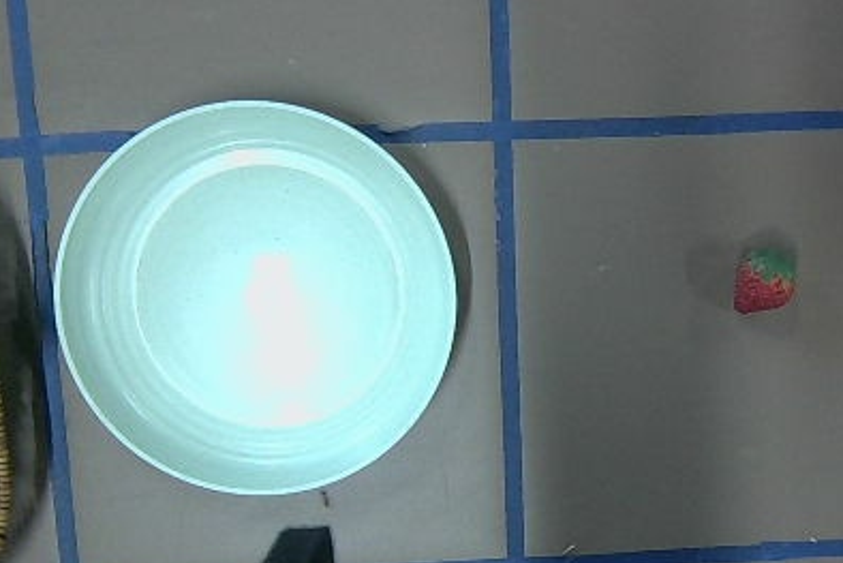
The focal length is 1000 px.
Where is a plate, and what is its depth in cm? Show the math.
Position in the image: (257, 298)
Edge pixels: (56, 297), (454, 297)
Size in pixels = 454 − 56 = 398 px
Real size ≈ 19.4 cm
Distance = focal length × real size / size in pixels = 1000 × 19.4 / 398 = 48.7 cm
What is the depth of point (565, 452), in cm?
54.2
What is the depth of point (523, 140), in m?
0.520
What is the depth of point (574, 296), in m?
0.531
